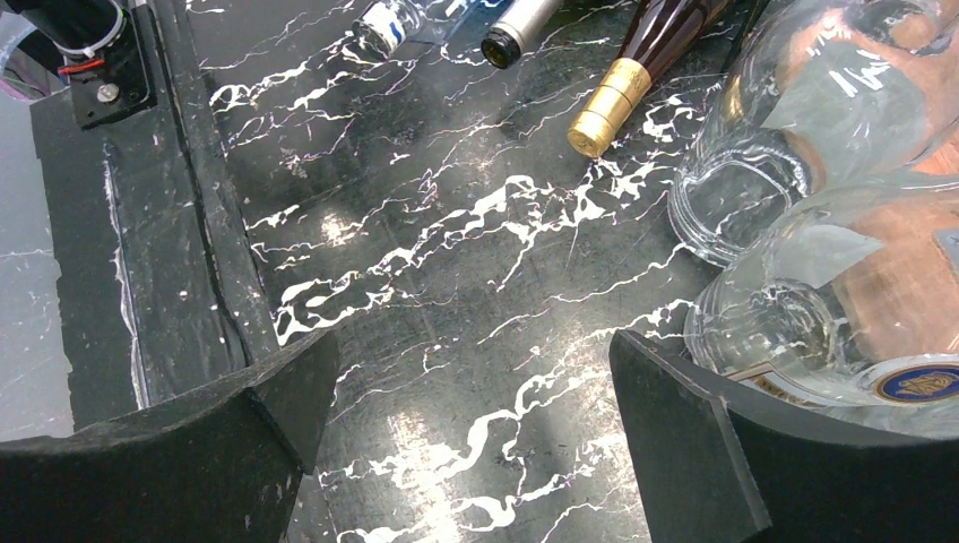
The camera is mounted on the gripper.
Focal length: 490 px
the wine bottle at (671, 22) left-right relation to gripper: Right
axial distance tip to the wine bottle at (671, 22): 0.259 m
